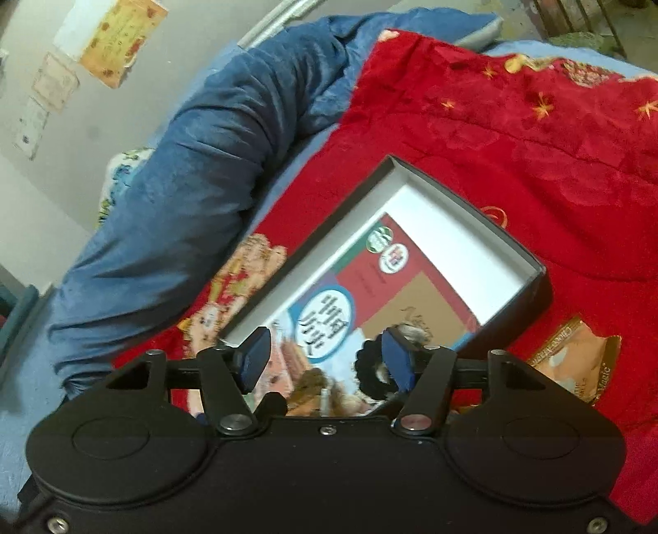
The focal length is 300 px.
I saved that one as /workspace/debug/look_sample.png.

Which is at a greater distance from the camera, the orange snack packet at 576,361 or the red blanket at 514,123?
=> The red blanket is deeper.
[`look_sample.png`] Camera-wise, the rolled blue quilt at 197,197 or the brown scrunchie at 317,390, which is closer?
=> The brown scrunchie is in front.
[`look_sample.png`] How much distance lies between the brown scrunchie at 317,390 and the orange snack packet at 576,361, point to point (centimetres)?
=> Around 18 centimeters.
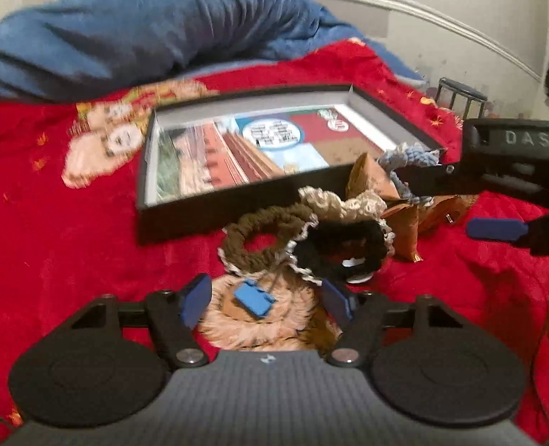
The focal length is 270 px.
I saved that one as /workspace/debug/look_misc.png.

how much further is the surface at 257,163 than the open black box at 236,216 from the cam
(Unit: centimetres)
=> That's about 6 centimeters.
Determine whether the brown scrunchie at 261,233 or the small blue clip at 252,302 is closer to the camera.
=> The small blue clip sits closer.
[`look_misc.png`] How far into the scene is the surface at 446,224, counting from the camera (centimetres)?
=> That's 23 centimeters.
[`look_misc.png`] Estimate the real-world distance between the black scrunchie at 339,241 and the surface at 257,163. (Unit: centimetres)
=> Estimated: 14 centimeters.
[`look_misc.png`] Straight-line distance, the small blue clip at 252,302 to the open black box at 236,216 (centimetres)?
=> Straight line: 8 centimeters.
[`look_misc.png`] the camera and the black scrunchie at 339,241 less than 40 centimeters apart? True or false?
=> true
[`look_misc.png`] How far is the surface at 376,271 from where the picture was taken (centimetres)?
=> Looks like 19 centimeters.
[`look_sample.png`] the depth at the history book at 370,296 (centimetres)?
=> Approximately 28 centimeters.
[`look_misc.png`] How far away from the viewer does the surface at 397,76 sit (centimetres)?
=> 59 centimeters from the camera.
